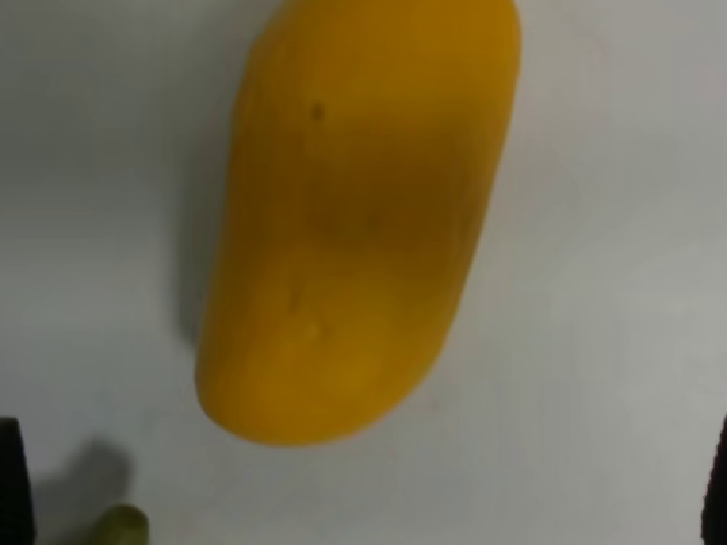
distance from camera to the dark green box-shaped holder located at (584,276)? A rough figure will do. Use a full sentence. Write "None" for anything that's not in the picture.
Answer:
None
